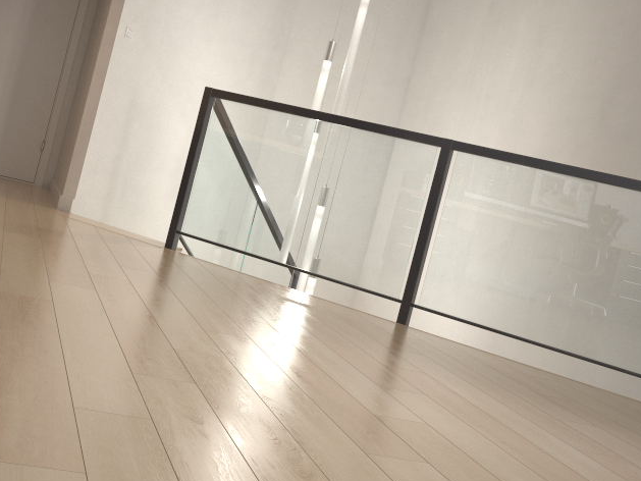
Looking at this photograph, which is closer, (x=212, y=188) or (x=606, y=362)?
(x=606, y=362)

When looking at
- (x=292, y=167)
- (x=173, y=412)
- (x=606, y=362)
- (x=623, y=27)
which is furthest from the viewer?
(x=623, y=27)

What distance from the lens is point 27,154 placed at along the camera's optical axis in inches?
290

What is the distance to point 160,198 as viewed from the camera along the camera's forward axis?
6.85 metres

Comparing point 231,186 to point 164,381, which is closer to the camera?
point 164,381

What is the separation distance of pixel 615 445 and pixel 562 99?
3.34 meters

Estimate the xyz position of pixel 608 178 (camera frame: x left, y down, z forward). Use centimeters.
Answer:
(-139, -30, 438)

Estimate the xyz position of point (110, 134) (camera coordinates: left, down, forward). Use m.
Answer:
(1.44, -0.73, 6.14)

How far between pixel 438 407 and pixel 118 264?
1899 mm

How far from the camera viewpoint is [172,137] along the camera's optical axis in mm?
6786

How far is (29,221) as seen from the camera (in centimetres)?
499

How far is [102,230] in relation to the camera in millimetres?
5462

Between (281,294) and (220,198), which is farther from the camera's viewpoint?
(220,198)

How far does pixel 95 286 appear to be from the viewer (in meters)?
3.54

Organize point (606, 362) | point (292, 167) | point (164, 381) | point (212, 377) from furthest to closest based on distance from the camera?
point (292, 167)
point (606, 362)
point (212, 377)
point (164, 381)

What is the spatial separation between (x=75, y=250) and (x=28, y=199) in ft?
6.55

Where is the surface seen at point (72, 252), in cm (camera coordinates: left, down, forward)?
(118, 6, 429)

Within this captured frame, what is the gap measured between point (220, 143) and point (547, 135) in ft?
7.35

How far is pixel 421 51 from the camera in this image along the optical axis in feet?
27.1

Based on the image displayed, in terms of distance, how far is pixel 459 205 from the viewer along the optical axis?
4.71 meters

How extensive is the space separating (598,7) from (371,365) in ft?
11.4

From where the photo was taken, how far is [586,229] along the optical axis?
4440 millimetres

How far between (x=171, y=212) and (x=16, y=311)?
428cm
